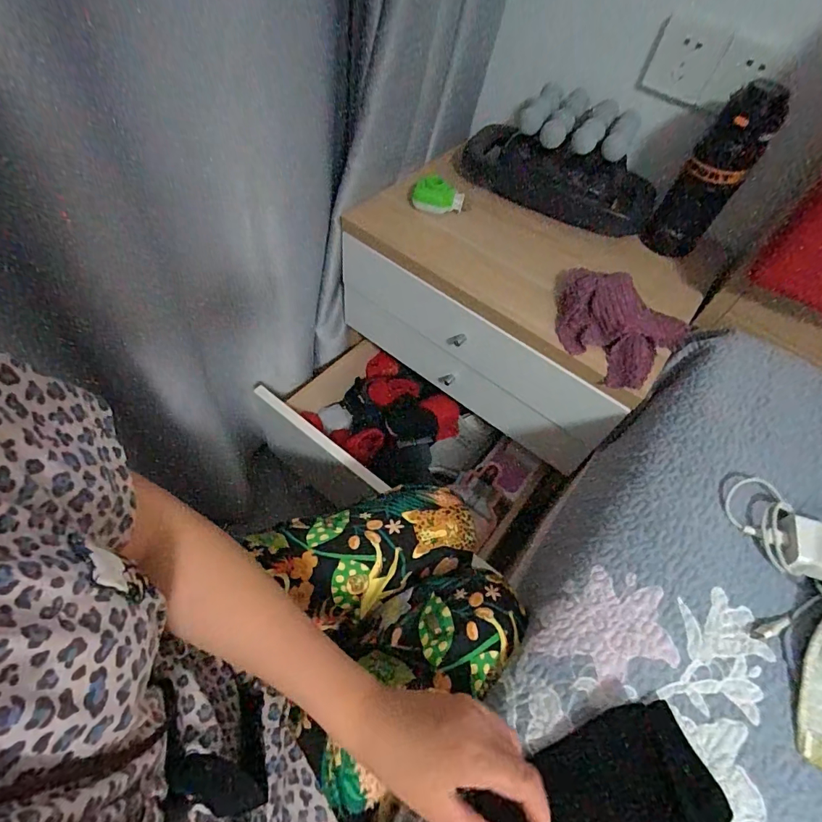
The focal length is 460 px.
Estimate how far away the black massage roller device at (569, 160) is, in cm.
53.3
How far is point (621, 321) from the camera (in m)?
0.492
